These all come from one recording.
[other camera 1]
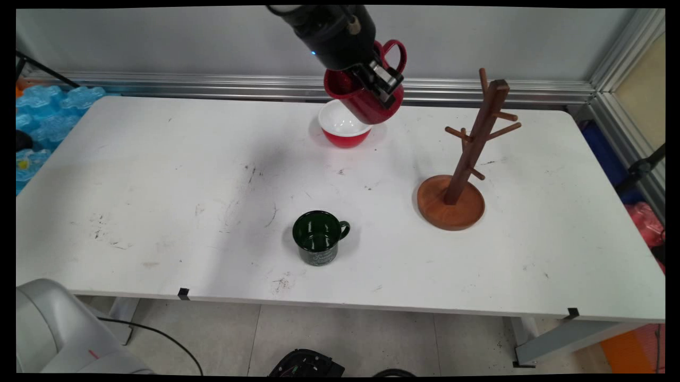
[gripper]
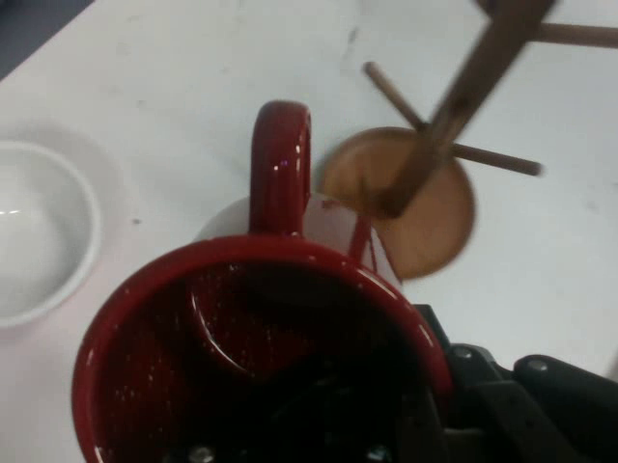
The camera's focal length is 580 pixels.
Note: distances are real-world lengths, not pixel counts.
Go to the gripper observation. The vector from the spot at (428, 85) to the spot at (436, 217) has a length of 14.5 centimetres.
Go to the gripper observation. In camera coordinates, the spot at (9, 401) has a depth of 45.4 centimetres.
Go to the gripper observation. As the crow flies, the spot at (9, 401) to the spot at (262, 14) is 41.1 centimetres.
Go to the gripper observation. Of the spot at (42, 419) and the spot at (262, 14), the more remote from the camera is the spot at (262, 14).
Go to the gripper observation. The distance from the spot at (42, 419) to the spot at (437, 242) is 35.0 centimetres.
